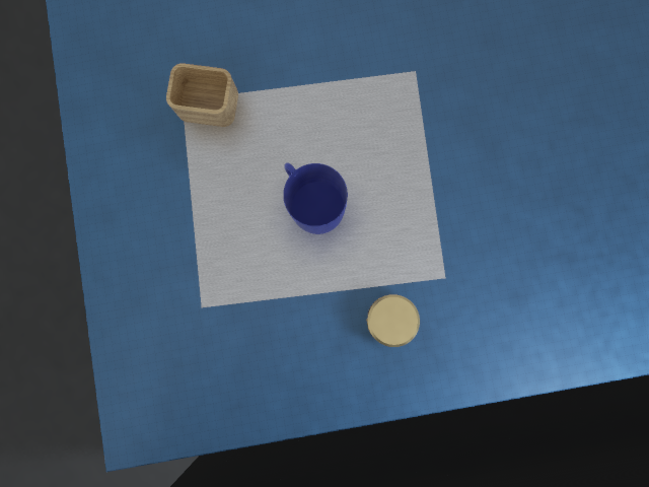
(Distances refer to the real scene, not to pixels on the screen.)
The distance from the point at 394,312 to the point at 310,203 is 9.2 inches.
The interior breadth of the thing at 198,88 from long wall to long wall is 2.6 inches.
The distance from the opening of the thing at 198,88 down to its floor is 2.4 inches.
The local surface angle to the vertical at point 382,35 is 90°.
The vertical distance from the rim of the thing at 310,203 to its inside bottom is 4.3 inches.
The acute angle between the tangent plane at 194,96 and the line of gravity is 90°.
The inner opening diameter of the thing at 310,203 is 3.8 inches.
